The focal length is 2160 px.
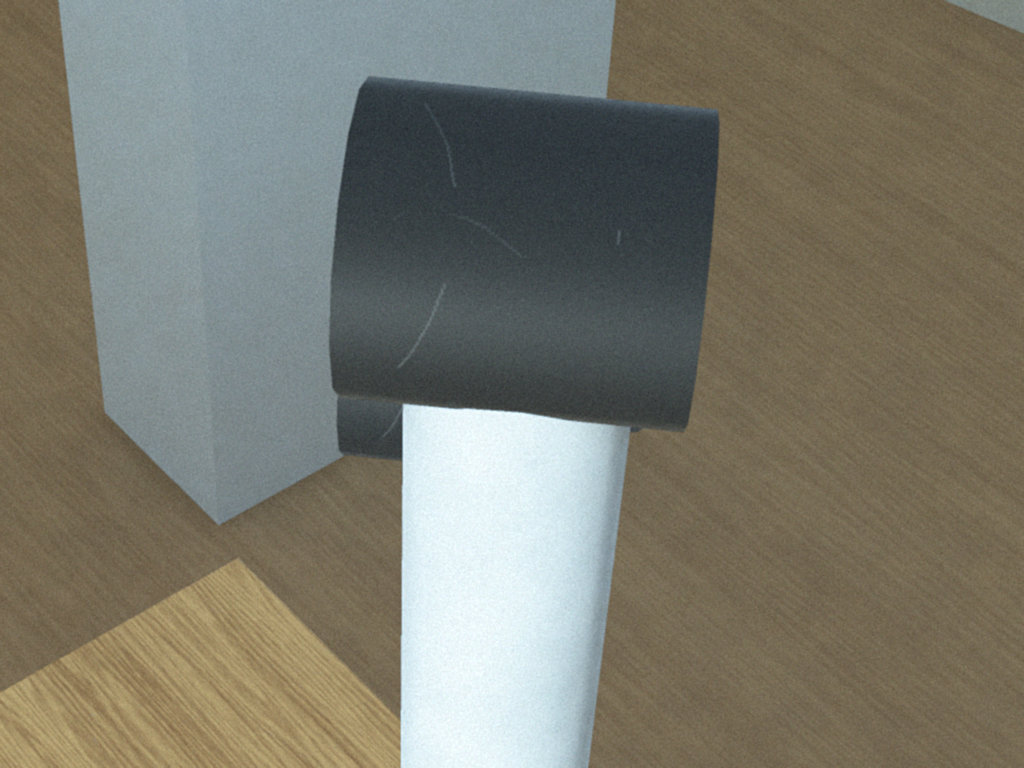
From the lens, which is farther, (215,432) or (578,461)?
(215,432)

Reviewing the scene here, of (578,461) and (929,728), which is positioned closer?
(578,461)

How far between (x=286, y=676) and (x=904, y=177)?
1.99 meters

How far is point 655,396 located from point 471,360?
0.119 ft

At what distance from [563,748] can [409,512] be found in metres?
0.09

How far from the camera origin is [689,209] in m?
0.40

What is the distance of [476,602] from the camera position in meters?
0.48

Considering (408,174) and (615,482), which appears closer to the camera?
(408,174)

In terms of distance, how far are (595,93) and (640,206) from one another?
2156 millimetres

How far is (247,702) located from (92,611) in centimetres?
121.4

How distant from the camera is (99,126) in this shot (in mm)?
2287

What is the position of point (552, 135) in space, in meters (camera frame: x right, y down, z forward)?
(0.008, -0.047, 0.411)

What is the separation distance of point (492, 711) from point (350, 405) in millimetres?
140

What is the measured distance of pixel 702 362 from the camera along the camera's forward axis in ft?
9.06

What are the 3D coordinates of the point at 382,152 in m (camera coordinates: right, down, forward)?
(-0.024, -0.044, 0.407)

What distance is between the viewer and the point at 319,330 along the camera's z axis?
2.44m

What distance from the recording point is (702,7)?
132.11 inches

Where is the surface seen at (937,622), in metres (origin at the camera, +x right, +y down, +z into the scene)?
(0.485, 0.272, 2.462)

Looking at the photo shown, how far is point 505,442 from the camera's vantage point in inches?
17.32

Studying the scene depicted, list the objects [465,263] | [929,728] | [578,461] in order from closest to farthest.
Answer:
[465,263] → [578,461] → [929,728]

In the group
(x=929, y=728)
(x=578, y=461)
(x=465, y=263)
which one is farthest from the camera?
(x=929, y=728)

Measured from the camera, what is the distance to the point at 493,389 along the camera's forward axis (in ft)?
1.37

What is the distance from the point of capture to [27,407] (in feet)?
8.67
